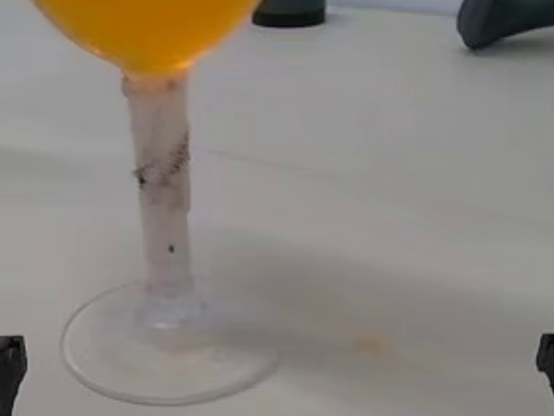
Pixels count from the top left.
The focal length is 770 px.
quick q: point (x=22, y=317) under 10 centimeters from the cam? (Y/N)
N
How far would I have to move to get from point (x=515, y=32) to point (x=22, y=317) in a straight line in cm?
41.9
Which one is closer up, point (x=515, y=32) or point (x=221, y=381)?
point (x=221, y=381)
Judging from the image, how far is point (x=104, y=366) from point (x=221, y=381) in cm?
3.4
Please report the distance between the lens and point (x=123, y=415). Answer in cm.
19.7
